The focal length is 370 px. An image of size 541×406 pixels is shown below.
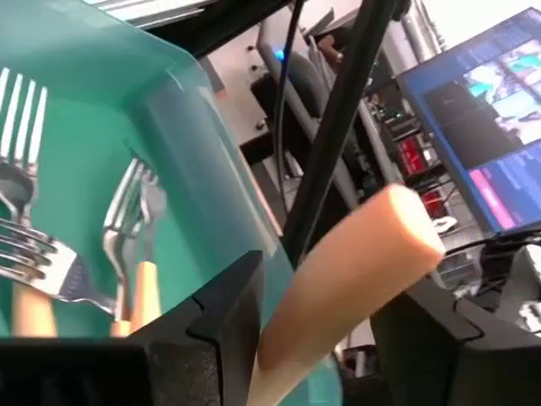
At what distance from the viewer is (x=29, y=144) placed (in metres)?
0.18

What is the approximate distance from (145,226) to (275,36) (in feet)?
1.45

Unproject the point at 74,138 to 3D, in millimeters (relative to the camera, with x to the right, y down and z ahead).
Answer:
(-115, -38, 216)

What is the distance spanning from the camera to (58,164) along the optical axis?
0.20 metres

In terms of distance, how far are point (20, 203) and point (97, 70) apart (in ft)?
0.31

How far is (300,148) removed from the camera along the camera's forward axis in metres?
0.60

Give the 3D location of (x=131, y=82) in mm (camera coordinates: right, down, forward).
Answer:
(-92, -79, 243)

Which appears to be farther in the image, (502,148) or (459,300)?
(502,148)

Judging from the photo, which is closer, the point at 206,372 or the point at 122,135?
the point at 206,372

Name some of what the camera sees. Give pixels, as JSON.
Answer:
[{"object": "cream fork", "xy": [348, 287]}]

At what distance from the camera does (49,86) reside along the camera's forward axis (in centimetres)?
20.6

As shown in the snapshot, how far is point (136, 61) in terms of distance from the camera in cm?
22.7

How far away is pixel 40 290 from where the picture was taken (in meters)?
0.15

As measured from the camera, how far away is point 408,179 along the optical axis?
3.617ft

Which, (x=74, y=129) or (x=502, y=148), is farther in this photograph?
(x=502, y=148)

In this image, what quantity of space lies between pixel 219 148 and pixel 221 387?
8.26 inches

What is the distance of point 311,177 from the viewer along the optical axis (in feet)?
0.82
